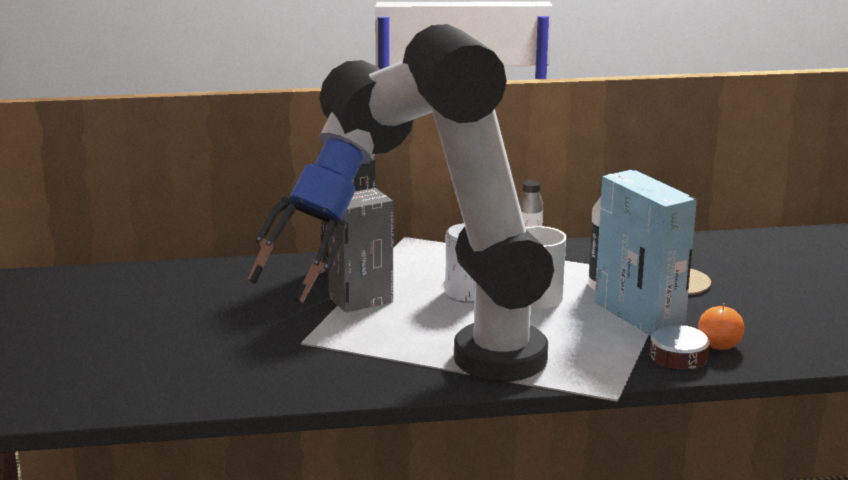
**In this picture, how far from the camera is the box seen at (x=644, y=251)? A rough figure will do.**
2.1 meters

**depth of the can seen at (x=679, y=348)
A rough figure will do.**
2.0 meters

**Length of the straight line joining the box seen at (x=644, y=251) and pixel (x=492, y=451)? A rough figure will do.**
0.9 meters

